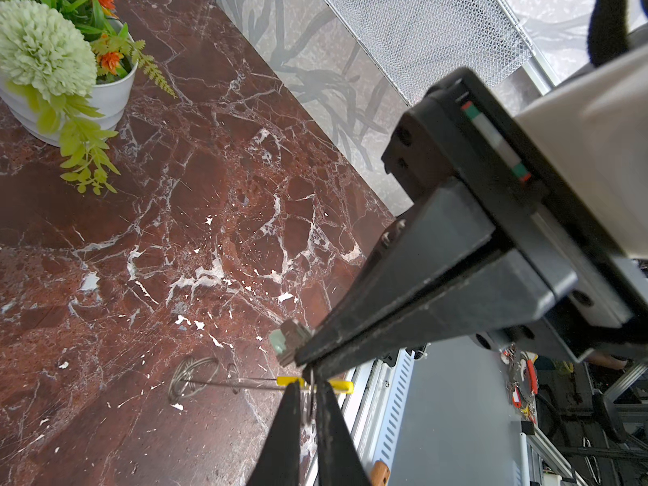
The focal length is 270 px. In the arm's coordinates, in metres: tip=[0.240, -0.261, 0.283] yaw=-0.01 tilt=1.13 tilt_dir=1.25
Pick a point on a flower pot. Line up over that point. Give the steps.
Flower pot: pixel (109, 95)
Where the gripper would land: (164, 419)
Gap right in the image ≈ -0.140 m
Gap up in the image ≈ 0.265 m
Image right, in the arm's axes = (cos(yaw), sin(yaw)) = (cos(-0.01), sin(-0.01)) = (1.000, -0.010)
Image up, in the arm's axes = (-sin(yaw), cos(yaw)) = (0.010, 1.000)
Move = gap right × image right + gap up × image up = -0.140 × (1.000, -0.010) + 0.265 × (0.010, 1.000) = (-0.137, 0.266) m
Goal = tip + move = (0.240, -0.261) + (-0.137, 0.266) = (0.103, 0.005) m
Distance to move = √((-0.137)² + 0.266²) = 0.299 m
Lined up already (within 0.02 m)? 0.299 ≥ 0.02, so no
